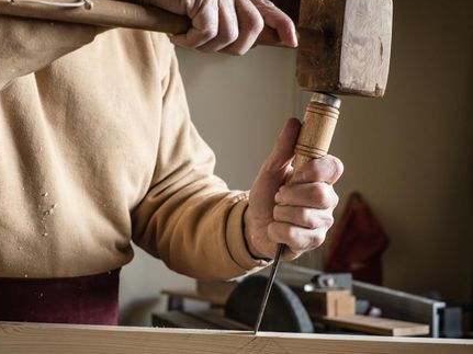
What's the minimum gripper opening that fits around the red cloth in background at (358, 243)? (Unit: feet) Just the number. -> 0.4
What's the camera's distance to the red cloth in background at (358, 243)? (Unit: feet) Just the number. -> 9.7
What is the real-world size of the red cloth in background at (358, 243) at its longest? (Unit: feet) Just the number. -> 0.7
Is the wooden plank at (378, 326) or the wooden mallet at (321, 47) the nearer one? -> wooden mallet
